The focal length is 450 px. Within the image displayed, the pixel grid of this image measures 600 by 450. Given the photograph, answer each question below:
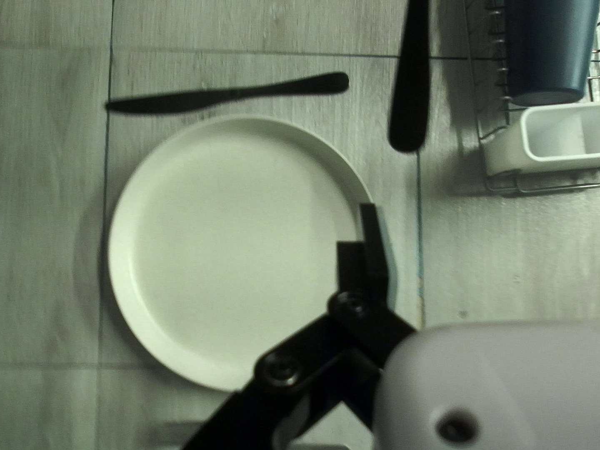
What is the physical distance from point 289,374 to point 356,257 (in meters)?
0.045

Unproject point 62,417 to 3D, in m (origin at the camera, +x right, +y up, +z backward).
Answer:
(-0.222, -0.181, -0.436)

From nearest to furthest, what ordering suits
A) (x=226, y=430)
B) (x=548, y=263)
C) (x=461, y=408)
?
(x=461, y=408), (x=226, y=430), (x=548, y=263)

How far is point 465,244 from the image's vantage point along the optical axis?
438mm

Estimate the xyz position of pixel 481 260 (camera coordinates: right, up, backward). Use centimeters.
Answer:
(18.0, -3.5, -43.7)

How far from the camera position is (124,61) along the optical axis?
45.5cm

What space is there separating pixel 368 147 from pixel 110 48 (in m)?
0.274

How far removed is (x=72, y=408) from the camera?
1.430 feet

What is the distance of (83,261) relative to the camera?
44.4cm

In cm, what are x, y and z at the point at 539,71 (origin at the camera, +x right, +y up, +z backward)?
(21.7, 13.9, -39.4)

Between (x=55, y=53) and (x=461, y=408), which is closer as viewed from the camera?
(x=461, y=408)

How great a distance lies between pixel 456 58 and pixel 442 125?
71mm

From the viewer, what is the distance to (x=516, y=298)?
0.433m

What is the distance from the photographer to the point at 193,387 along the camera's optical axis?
17.11 inches

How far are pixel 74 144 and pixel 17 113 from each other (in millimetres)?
63

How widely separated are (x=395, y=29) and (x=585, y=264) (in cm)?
30.5

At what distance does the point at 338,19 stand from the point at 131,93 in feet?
0.717

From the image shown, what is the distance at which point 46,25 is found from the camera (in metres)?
0.459

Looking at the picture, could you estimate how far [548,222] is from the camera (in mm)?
437

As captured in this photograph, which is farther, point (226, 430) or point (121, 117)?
point (121, 117)

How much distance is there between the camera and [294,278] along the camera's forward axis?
0.437 meters

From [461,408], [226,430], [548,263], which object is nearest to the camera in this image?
[461,408]

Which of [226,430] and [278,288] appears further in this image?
[278,288]
